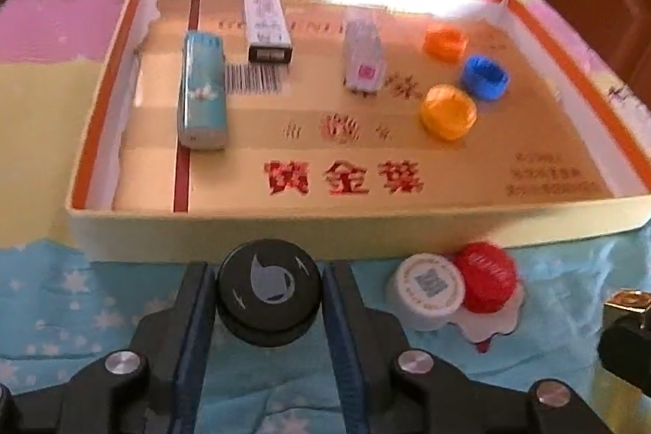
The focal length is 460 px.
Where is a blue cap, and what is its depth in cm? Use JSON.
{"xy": [485, 79], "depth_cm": 27.8}
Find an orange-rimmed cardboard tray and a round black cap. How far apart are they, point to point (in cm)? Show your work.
Orange-rimmed cardboard tray: pixel (331, 170), depth: about 21.6 cm
Round black cap: pixel (268, 286), depth: about 12.1 cm
Gap in the image plane: about 4.1 cm
Depth gap = 21.6 - 12.1 = 9.5 cm
Distance = sqrt(gap in the image plane^2 + depth gap^2) = sqrt(4.1^2 + 9.5^2) = 10.3 cm
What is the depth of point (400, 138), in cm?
23.6
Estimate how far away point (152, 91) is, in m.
0.241
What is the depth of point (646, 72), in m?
0.511
